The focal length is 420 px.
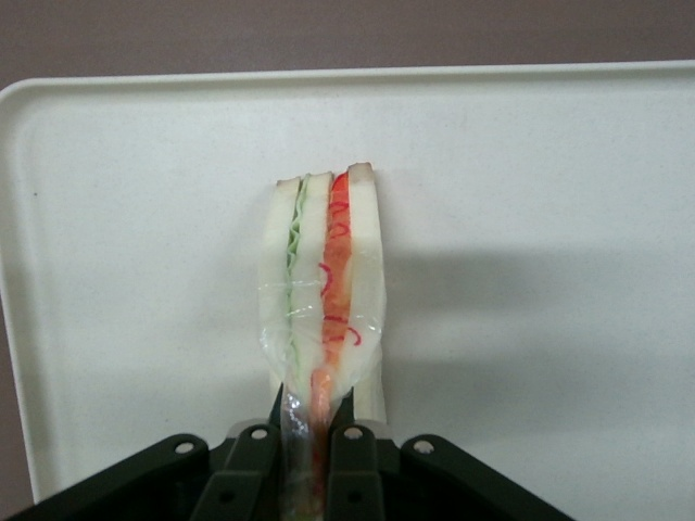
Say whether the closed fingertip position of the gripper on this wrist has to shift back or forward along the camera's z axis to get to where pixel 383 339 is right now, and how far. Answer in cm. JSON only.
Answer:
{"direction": "forward", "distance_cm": 5.7}

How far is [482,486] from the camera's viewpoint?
9.4 cm

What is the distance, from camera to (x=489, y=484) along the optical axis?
94 mm

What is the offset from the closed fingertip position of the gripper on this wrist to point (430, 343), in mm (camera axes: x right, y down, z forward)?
(54, -12, 56)

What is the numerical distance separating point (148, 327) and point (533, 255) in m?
0.203

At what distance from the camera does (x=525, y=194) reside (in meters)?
0.207

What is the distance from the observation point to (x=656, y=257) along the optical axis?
21.0 centimetres

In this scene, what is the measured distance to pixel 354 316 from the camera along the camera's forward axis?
13.9 cm

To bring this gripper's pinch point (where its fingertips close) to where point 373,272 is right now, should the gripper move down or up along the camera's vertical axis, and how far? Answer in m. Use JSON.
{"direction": "up", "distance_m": 0.050}

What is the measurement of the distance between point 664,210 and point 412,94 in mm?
137

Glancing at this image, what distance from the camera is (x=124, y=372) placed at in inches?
8.93

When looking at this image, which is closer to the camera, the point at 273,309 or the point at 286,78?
the point at 273,309

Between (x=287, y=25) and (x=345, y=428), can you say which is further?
(x=287, y=25)

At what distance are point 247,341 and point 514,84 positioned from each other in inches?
7.26

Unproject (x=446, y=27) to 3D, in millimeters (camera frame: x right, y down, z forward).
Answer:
(45, -111, 195)

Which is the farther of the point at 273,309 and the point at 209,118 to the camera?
the point at 209,118

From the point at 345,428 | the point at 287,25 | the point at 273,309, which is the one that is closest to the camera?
the point at 345,428

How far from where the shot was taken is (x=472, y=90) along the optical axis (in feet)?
0.655

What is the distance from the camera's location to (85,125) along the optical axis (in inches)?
8.10

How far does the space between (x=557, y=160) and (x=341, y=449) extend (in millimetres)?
172

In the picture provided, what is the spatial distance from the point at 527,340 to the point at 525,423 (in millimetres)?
47

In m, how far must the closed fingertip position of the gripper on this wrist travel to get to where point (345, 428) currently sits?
0.046

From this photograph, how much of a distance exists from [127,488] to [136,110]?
0.176 m

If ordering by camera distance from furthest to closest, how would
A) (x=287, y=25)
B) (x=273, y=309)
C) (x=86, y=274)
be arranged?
(x=86, y=274), (x=287, y=25), (x=273, y=309)

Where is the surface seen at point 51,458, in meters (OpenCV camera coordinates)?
(-0.167, 0.108, 0.235)

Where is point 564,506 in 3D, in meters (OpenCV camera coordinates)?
(0.119, 0.134, 0.233)

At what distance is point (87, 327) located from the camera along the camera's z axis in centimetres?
22.3
